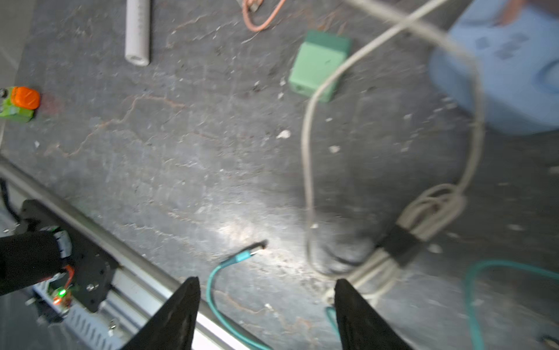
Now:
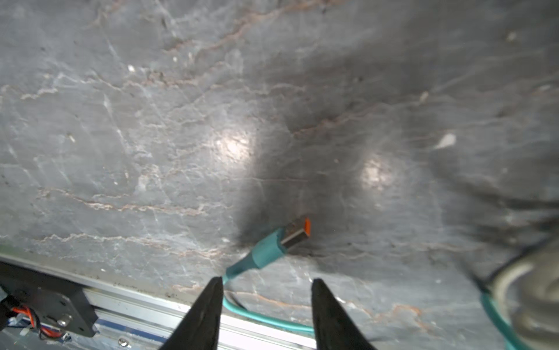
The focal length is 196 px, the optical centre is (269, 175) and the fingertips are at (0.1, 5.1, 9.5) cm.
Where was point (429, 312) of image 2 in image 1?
[314, 327]
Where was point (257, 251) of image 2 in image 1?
[237, 260]
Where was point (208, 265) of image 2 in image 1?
[208, 265]
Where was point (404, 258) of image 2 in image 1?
[302, 281]
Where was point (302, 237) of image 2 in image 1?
[259, 257]
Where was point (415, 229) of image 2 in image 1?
[306, 264]
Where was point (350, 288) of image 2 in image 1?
[276, 299]
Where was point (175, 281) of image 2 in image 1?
[183, 274]
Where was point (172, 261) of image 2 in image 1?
[190, 258]
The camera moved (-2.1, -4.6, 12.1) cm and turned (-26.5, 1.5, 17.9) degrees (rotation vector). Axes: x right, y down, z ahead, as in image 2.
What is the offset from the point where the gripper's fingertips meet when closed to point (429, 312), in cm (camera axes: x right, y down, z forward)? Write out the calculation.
Match in image 1: (314, 327)
Lens distortion: small
Without the rotation = (314, 327) rotated by (26.5, -1.5, -17.9) degrees = (325, 200)
Shift in y = 200 - 312 = -112 px
Pixels from centre = 200 - 175 = 25 px
Depth = (focal length · move down - pixels from centre · move ahead) / shift = (196 · (-4.6) - 25 · 12.1) / (-112) = (-901.6 - 302.5) / (-112) = -1204.1 / (-112) = 10.8 cm
Right of the camera ≈ 8.9 cm
Down from the camera ≈ 7.1 cm
Offset = (right, down, depth) - fingertips = (8.9, 7.1, 10.8) - (0.1, 5.1, 9.5) = (8.8, 2.0, 1.3) cm
Would closing now pinch that exact spot? no
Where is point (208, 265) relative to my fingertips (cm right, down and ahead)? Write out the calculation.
Match in image 1: (208, 265)
Lens distortion: small
Without the rotation = (208, 265) rotated by (26.5, -1.5, -17.9) degrees = (224, 184)
Shift in y = 184 - 265 = -81 px
Pixels from centre = 184 - 175 = 9 px
Depth = (focal length · move down - pixels from centre · move ahead) / shift = (196 · (-4.6) - 9 · 12.1) / (-81) = (-901.6 - 108.9) / (-81) = -1010.5 / (-81) = 12.5 cm
Right of the camera ≈ -3.9 cm
Down from the camera ≈ 5.4 cm
Offset = (right, down, depth) - fingertips = (-3.9, 5.4, 12.5) - (0.1, 5.1, 9.5) = (-4.0, 0.3, 3.0) cm
Would closing now pinch that exact spot? no
